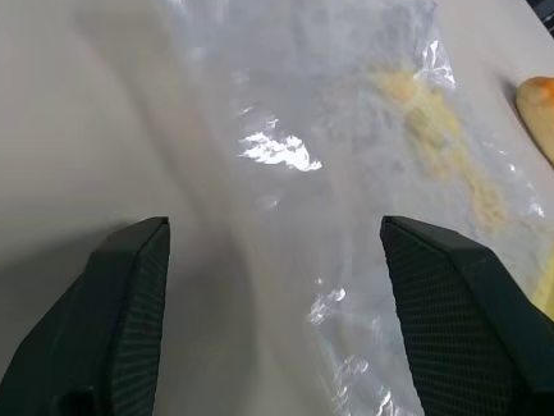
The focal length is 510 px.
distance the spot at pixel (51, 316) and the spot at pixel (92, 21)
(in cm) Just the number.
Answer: 8.0
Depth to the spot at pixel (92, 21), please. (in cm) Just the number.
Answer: 12.0
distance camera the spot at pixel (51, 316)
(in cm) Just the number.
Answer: 7.2
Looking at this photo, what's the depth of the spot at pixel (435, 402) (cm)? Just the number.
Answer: 8.3
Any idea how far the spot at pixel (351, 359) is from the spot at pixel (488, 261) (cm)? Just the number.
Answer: 5.3
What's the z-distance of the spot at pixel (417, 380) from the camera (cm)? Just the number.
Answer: 9.2
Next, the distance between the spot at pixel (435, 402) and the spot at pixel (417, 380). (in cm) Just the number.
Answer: 0.9
